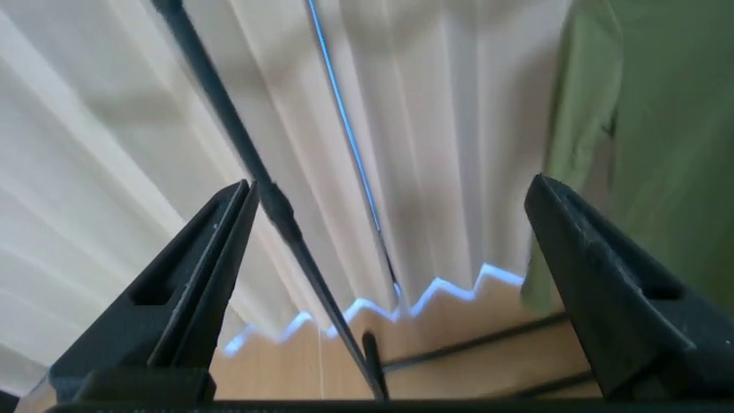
Distance of the surface at <385, 297> from the lens?
Answer: ~97 cm.
Distance of the surface at <709, 98> from the lens?
Answer: ~37 cm.
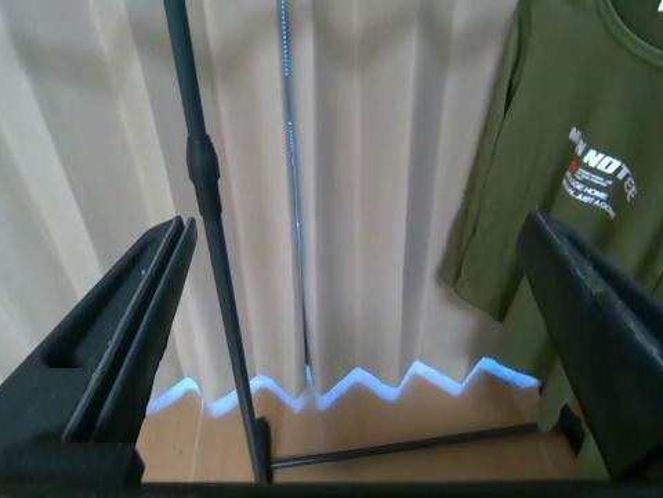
Distance of the surface at <471, 433> from the lens?
Answer: ~103 cm.
Distance of the surface at <441, 251> from the lens?
Answer: ~82 cm.
